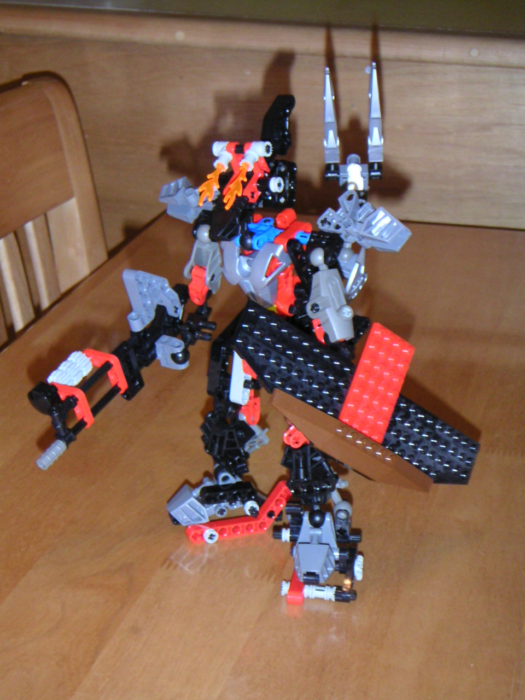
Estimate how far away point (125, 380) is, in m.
0.821
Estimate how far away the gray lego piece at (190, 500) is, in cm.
90.0
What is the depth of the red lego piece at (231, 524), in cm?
89.6
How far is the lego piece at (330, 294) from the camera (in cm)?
83.5
